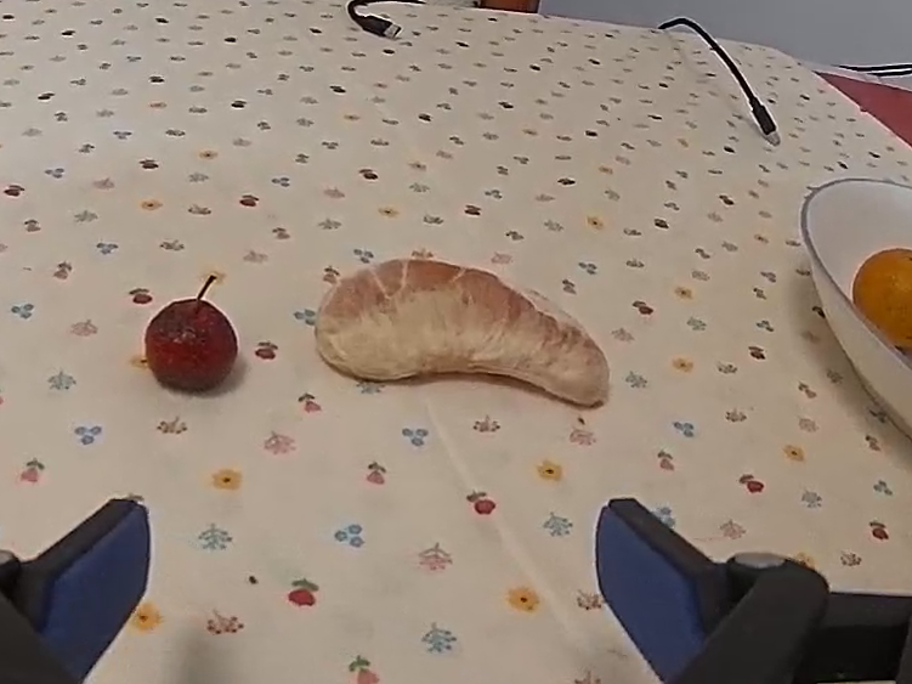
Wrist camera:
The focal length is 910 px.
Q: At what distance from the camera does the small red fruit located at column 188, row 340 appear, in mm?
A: around 239 mm
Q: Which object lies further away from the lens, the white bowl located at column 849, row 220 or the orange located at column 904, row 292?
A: the white bowl
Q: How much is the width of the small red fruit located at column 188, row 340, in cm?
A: around 2.5 cm
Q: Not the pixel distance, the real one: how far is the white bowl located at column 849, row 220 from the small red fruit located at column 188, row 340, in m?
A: around 0.284 m
